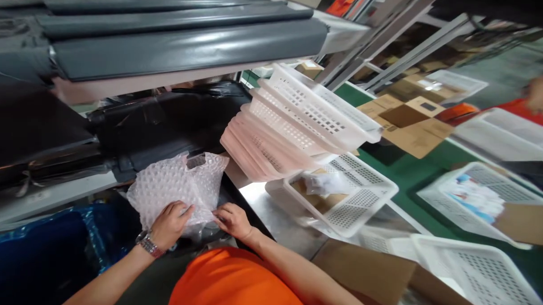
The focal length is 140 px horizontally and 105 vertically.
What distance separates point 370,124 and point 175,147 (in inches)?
30.44

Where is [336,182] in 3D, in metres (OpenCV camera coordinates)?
(0.293, 0.194, 0.851)

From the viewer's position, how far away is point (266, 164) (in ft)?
1.51

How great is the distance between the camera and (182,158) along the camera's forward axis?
471mm

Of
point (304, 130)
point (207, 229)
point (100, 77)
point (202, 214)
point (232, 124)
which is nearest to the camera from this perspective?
point (100, 77)

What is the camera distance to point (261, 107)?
0.41 meters

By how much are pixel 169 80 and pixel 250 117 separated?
0.832 ft

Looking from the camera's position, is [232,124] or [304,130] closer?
[304,130]

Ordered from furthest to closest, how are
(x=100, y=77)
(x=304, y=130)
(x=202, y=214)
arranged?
1. (x=202, y=214)
2. (x=304, y=130)
3. (x=100, y=77)

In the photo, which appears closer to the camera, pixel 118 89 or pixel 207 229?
pixel 118 89

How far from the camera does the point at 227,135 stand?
0.53 meters

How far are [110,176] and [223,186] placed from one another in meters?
0.55

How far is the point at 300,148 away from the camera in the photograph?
1.284ft

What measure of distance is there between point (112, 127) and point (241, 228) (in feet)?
2.71

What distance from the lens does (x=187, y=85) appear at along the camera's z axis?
824 mm

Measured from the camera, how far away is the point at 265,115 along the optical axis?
404 mm

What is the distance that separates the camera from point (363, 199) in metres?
0.85

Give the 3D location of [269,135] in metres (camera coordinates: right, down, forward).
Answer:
(-0.006, -0.063, 0.423)

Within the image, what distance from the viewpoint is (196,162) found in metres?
0.73

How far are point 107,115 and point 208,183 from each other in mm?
752

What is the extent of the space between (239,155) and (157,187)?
340 millimetres

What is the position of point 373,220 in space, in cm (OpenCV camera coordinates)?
(46.9, 44.4, 94.0)

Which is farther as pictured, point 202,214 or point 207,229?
point 207,229
